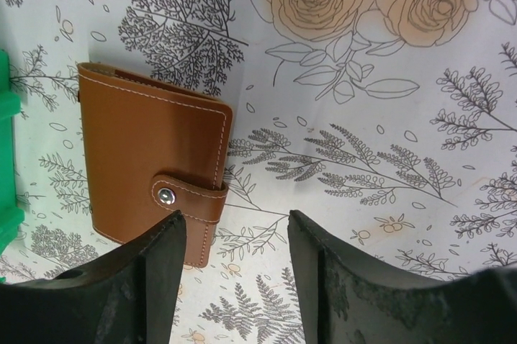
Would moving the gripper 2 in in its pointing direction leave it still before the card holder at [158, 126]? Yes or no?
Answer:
No.
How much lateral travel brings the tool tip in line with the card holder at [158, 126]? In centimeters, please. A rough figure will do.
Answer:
4 left
